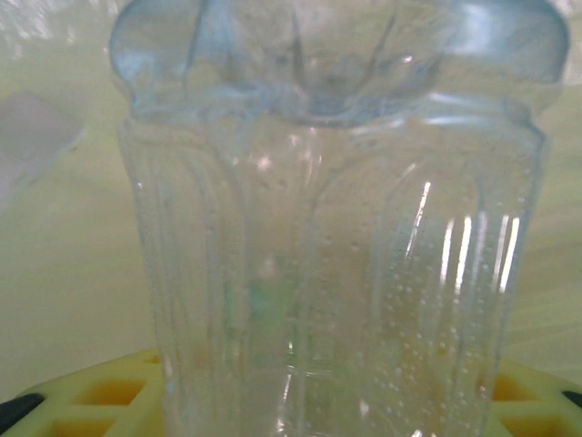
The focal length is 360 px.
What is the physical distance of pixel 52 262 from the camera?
134 mm

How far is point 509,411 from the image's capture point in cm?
5.8

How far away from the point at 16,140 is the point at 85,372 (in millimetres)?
80

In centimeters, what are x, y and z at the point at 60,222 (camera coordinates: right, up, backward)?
(-9.0, 0.0, -13.7)

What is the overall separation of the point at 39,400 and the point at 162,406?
0.071 ft

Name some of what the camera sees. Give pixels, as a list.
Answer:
- see-through clear bottle (337, 255)

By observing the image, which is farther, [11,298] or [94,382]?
[11,298]

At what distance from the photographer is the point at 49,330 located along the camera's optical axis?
5.15 inches

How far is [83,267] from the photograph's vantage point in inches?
5.38

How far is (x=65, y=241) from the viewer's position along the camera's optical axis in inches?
5.36

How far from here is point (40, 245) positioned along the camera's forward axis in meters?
0.133

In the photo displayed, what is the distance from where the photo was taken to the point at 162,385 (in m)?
0.067

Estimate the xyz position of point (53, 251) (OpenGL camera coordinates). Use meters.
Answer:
(-0.091, -0.011, -0.134)

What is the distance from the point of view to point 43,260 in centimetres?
13.3

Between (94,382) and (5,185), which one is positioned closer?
(94,382)

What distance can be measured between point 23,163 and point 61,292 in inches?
1.94
